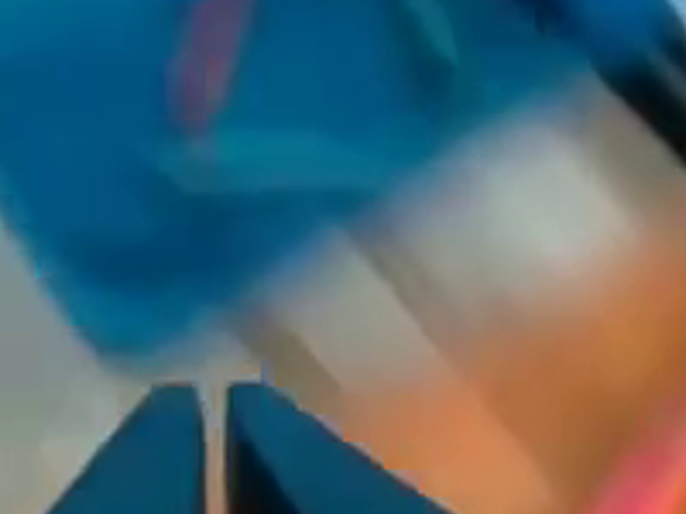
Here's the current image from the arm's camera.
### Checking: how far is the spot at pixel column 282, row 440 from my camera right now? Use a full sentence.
From the lens, the spot at pixel column 282, row 440 is about 3.6 inches away.

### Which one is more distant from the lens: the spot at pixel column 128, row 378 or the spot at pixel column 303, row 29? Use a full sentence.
Of the spot at pixel column 128, row 378 and the spot at pixel column 303, row 29, the camera is farther from the spot at pixel column 303, row 29.

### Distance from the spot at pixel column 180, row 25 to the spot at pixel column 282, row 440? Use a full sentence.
Between the spot at pixel column 282, row 440 and the spot at pixel column 180, row 25, the distance is 10.0 inches.

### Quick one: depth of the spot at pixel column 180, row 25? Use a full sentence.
Judging by eye, the spot at pixel column 180, row 25 is 12.9 inches from the camera.

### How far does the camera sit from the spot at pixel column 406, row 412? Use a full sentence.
The range from the camera to the spot at pixel column 406, row 412 is 11.8 inches.

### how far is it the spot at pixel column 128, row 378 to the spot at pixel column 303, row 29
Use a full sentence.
The distance separating the spot at pixel column 128, row 378 and the spot at pixel column 303, row 29 is roughly 4.7 inches.

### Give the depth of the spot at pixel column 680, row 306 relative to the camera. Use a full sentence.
From the lens, the spot at pixel column 680, row 306 is about 12.6 inches away.

